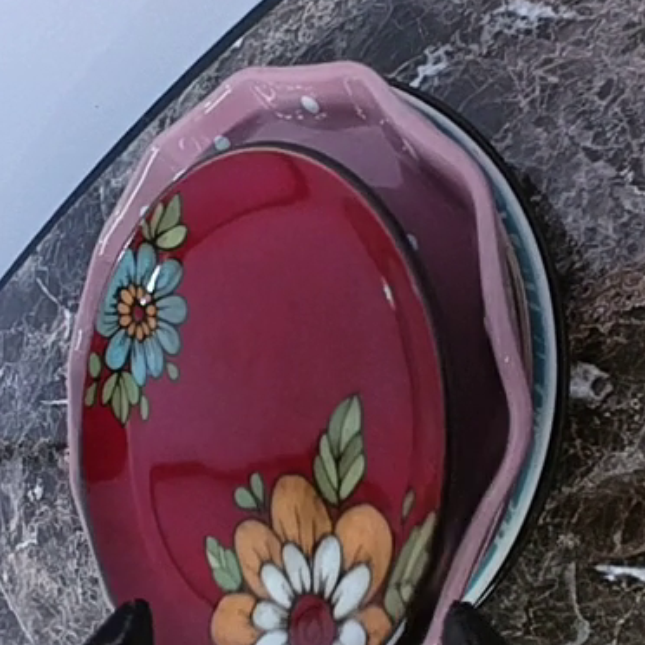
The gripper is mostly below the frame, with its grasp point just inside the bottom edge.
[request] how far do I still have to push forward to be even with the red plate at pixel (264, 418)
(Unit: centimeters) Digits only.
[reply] 6.8
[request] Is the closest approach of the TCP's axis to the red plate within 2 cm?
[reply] yes
